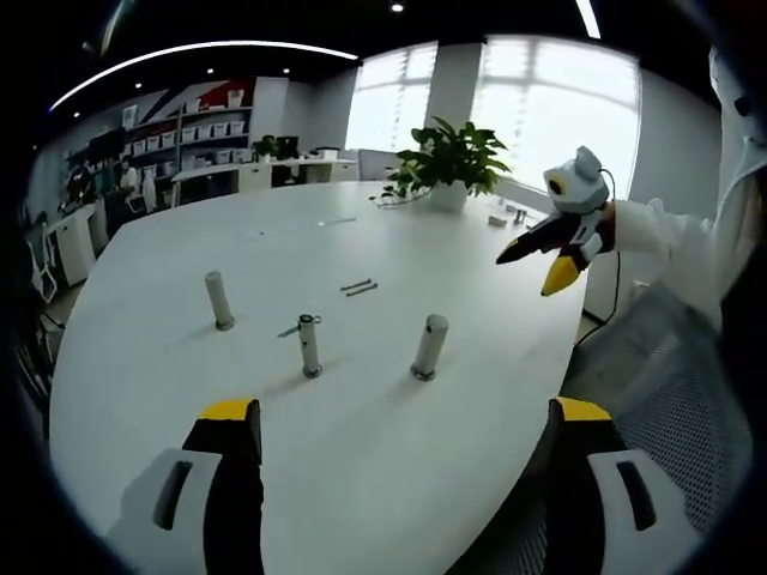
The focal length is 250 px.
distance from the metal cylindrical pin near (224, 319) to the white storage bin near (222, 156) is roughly 5240 mm
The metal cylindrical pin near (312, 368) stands 64 mm high.
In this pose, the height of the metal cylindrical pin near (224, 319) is 64 mm.
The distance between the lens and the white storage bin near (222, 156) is 3434 mm.
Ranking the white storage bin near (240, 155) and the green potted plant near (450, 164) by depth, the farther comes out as the white storage bin.
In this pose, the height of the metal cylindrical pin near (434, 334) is 66 mm.
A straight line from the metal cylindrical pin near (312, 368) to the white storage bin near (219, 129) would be 5420 mm long.
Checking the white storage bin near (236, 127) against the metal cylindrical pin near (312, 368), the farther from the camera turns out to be the white storage bin.
